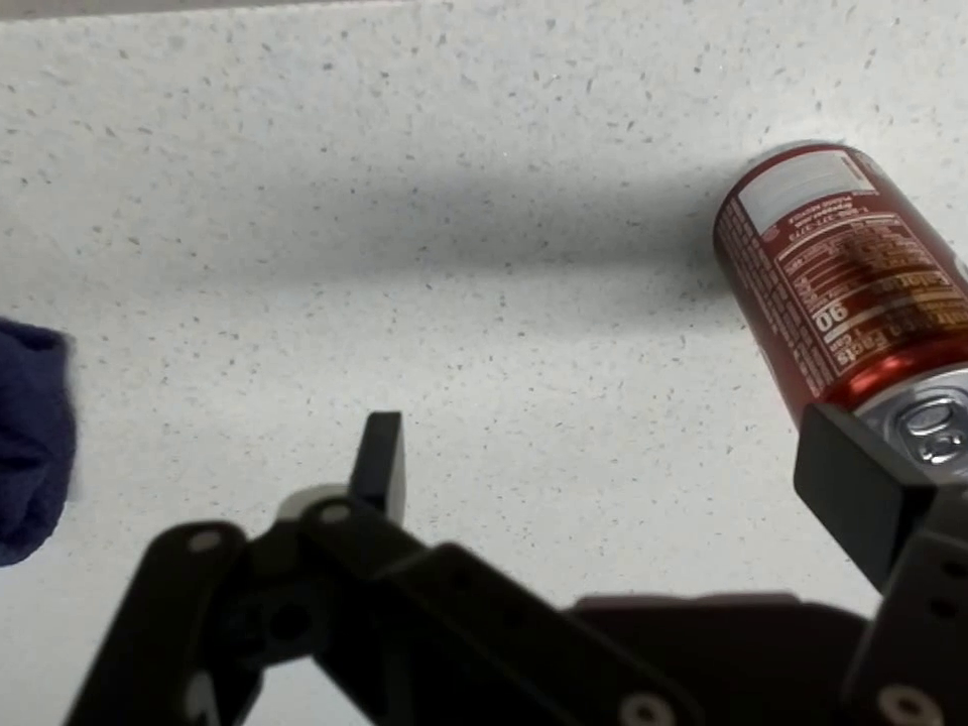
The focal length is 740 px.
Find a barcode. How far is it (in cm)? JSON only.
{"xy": [816, 174], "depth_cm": 22.2}
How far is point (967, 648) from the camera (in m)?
0.080
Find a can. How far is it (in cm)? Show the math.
Position in the image: (892, 341)
Edge pixels: (786, 406), (956, 257)
Apparent size = sqrt((956 - 786)^2 + (406 - 257)^2) = 226 px
Actual size: about 5.6 cm
Distance from the camera = focal length * actual size / apparent size = 740 * 5.6 / 226 = 18.3 cm
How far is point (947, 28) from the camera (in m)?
0.209
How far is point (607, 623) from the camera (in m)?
0.093
